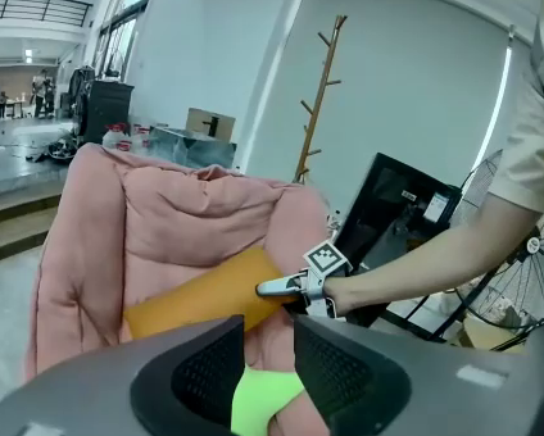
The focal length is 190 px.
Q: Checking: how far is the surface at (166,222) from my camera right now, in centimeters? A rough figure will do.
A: 39 centimeters.
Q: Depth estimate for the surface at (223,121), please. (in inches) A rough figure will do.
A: 59 inches.
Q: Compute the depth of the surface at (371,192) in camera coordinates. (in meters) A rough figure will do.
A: 0.73 meters.
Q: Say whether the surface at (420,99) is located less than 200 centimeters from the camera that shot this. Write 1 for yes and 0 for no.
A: 1
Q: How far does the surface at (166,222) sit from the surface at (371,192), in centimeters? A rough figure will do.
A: 72 centimeters.
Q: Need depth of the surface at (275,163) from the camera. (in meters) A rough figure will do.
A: 1.63 meters.
